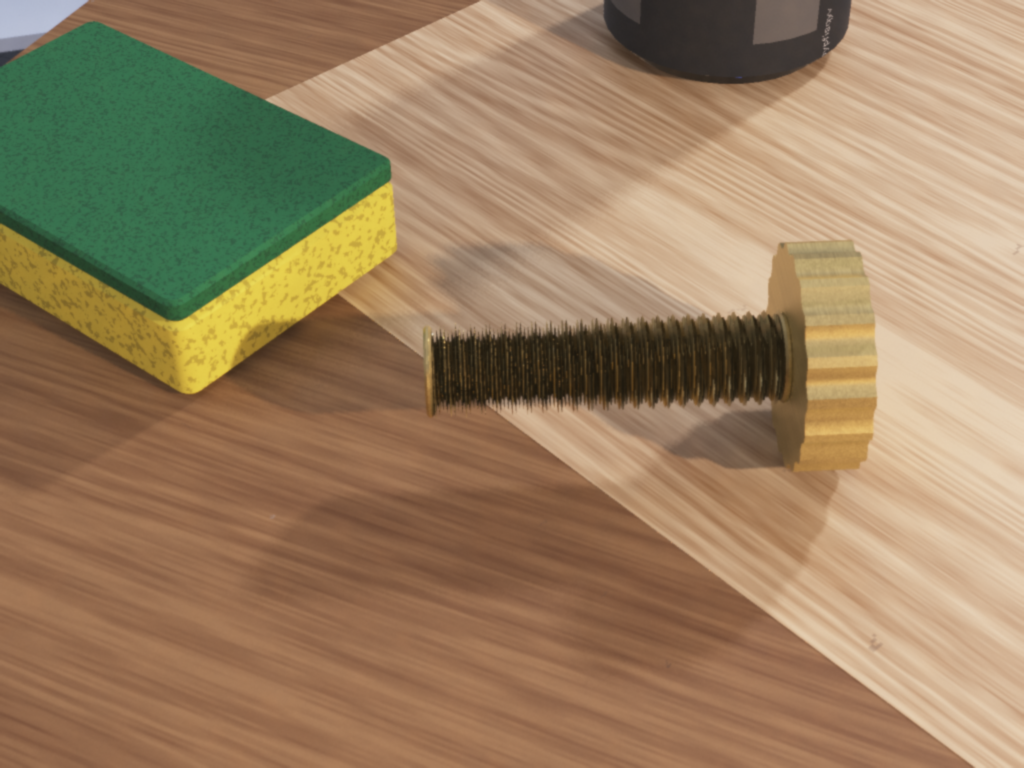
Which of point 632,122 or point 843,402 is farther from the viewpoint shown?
point 632,122

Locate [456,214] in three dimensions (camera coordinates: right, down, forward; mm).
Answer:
(-14, -43, 441)

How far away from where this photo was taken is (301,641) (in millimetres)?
336

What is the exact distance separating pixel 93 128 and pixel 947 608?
231 mm

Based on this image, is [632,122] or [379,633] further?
[632,122]

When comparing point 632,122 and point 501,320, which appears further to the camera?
point 632,122

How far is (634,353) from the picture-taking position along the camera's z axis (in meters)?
0.35

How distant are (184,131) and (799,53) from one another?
17.1 centimetres

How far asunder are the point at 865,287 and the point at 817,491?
4.8cm

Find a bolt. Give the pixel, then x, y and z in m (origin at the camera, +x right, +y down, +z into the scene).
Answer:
(701, 360), at (0.039, -0.005, 0.352)

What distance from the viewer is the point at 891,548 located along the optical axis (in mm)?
352

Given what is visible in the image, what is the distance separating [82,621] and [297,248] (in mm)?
102

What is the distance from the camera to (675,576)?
1.140 ft

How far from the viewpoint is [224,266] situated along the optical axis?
1.246 feet

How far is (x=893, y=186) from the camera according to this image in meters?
0.45

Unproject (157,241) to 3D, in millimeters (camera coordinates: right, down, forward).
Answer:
(-79, -32, 387)

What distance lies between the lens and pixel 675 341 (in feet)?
1.16

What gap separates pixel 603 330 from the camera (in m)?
0.36
